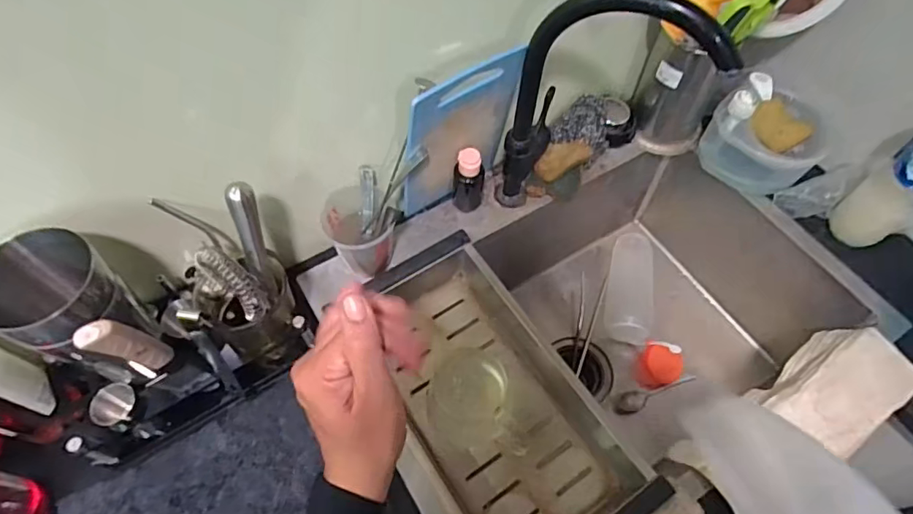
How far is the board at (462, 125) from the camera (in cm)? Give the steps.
Edge pixels: (525, 47), (405, 212)
Real size ~ 24.1 cm
Apparent size = sqrt((525 - 405)**2 + (212 - 47)**2) = 204 px
Focal length ~ 530 px
Depth = focal length * real size / apparent size = 530 * 24.1 / 204 = 62.6 cm
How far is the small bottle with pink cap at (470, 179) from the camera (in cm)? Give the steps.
Edge pixels: (470, 147), (467, 212)
Real size ~ 8.4 cm
Apparent size = sqrt((470 - 467)**2 + (212 - 147)**2) = 65 px
Depth = focal length * real size / apparent size = 530 * 8.4 / 65 = 68.5 cm
